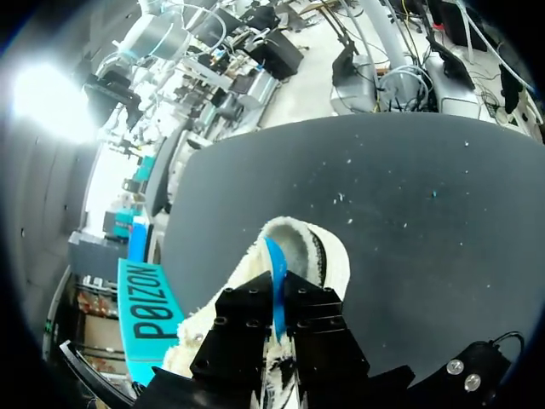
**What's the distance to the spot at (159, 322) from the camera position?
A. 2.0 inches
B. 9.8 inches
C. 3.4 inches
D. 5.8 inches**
B. 9.8 inches

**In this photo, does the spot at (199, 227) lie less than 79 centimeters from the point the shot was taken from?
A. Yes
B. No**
A. Yes

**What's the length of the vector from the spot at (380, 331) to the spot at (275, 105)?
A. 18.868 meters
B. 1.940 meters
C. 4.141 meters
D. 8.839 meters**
B. 1.940 meters

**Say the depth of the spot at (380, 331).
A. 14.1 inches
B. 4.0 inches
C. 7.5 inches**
B. 4.0 inches

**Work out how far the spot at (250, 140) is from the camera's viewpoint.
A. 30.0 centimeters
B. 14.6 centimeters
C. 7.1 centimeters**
A. 30.0 centimeters

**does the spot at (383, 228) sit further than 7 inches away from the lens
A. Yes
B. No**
B. No

